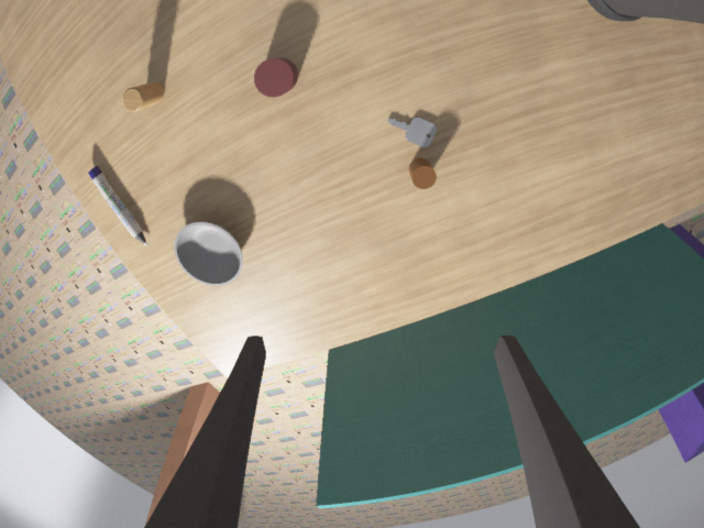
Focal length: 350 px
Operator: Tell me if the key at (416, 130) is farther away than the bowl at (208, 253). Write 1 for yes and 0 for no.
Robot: 0
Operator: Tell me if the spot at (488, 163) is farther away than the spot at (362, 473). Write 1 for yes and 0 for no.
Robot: 0
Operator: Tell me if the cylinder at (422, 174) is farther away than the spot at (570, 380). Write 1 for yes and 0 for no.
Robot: 0
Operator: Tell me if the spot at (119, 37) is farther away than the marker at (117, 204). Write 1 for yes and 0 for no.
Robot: 0
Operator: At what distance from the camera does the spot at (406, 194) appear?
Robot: 0.351 m.
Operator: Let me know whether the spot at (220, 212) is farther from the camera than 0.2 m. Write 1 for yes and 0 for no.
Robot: 1
